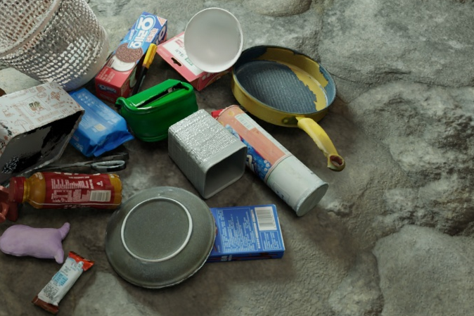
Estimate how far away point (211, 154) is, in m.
1.049
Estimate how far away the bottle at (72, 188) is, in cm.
102.3
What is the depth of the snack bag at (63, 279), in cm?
97.1
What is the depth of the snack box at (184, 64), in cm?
126.3
